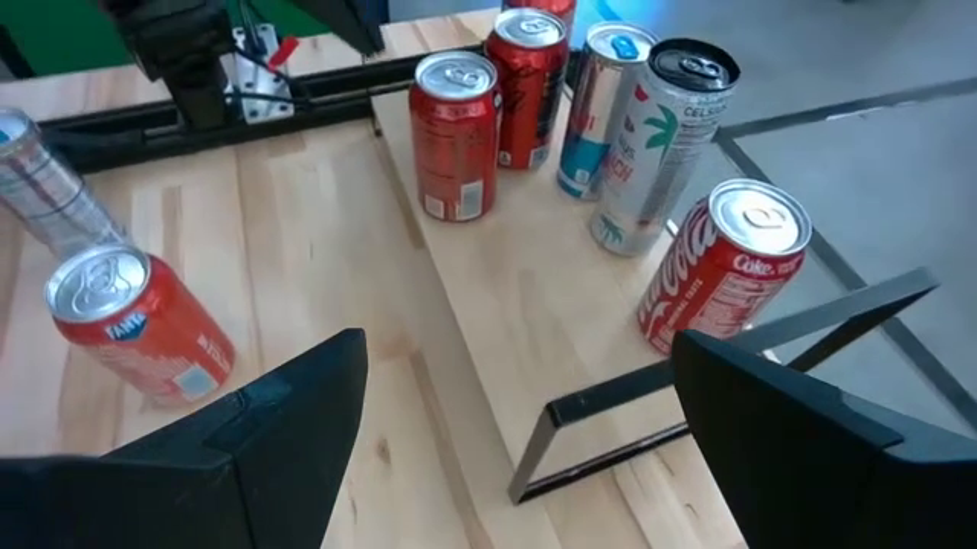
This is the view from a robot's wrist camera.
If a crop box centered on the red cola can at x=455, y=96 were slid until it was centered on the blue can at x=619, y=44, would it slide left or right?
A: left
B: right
B
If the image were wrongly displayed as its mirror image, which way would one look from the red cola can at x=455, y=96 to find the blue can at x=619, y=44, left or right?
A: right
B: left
B
